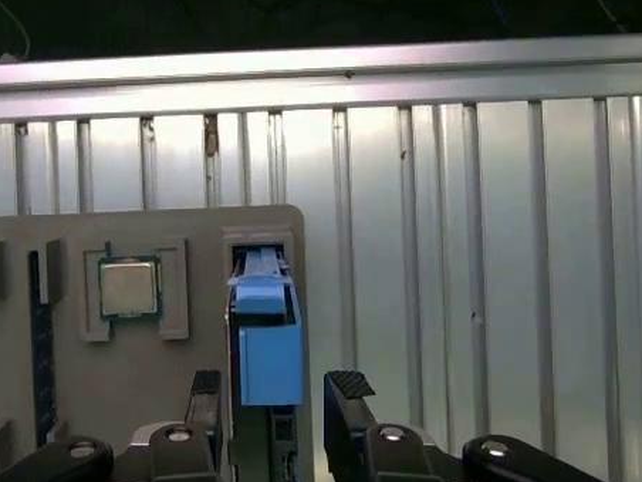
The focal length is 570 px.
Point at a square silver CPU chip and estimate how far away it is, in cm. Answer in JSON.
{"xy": [129, 282], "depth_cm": 32.9}
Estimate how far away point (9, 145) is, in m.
0.353
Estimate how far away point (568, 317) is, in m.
0.343
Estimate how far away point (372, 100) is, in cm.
34.7
